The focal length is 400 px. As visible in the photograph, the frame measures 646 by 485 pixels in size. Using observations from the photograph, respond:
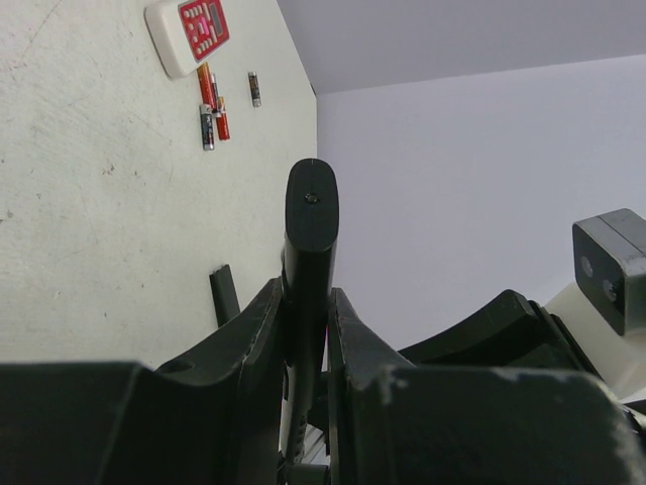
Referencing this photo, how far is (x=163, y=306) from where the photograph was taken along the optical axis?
0.304 m

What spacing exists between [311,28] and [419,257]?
50.8 cm

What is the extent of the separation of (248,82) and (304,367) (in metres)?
0.463

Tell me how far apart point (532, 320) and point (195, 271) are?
269 mm

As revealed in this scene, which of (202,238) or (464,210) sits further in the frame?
(464,210)

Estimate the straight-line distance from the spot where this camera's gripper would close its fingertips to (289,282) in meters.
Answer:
0.046

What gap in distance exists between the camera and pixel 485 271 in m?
0.811

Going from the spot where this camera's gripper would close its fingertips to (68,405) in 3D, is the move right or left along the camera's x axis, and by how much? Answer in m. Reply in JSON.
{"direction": "left", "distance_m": 0.016}

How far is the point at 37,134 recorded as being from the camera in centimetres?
20.4

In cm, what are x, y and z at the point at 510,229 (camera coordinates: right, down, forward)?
(39.1, -3.6, 81.7)

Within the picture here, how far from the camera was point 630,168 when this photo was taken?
2.593ft

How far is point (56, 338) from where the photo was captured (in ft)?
0.683

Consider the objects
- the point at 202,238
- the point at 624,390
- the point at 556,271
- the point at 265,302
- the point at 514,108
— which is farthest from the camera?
the point at 514,108

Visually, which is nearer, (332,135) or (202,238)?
(202,238)

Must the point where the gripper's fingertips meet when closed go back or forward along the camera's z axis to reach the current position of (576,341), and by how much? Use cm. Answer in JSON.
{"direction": "forward", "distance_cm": 3.7}

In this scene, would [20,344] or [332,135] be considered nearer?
[20,344]

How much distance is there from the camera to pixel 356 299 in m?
0.853

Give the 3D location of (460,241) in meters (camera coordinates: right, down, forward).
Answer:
(0.294, -0.011, 0.834)

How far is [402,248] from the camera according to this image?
2.811ft

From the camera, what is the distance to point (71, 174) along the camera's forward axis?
0.737 feet

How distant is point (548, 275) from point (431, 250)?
23.1cm

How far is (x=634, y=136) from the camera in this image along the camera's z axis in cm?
80.0

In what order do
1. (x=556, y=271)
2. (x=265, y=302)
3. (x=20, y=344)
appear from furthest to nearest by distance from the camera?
(x=556, y=271)
(x=20, y=344)
(x=265, y=302)

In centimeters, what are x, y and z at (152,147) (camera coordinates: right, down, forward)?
(-12.8, -7.6, 30.2)

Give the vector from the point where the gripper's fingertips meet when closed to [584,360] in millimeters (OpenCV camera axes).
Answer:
(124, 34, 28)

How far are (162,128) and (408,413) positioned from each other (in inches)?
13.00

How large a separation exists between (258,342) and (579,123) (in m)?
0.971
